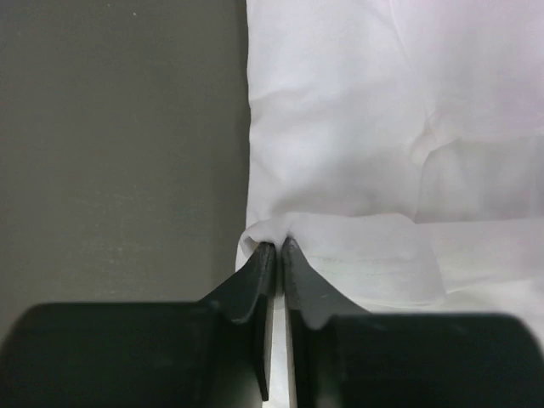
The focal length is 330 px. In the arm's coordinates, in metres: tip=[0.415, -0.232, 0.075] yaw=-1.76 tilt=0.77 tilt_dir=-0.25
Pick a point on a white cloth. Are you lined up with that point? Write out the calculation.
White cloth: pixel (397, 132)
Where the gripper would land, going straight down: (274, 226)
Offset right in the picture ≈ 0.068 m
Offset up in the picture ≈ 0.055 m
Picture right, in the arm's axes = (cos(yaw), sin(yaw)) = (cos(-1.76), sin(-1.76)) = (-0.188, -0.982)
Picture up, in the arm's axes = (-sin(yaw), cos(yaw)) = (0.982, -0.188)
Move = offset right × picture right + offset up × picture up = 0.068 × (-0.188, -0.982) + 0.055 × (0.982, -0.188) = (0.041, -0.077) m
Goal = tip + move = (0.415, -0.232) + (0.041, -0.077) = (0.456, -0.309) m
Length of the move = √(0.041² + (-0.077)²) = 0.087 m
Lined up (within 0.02 m)? 0.087 ≥ 0.02, so no
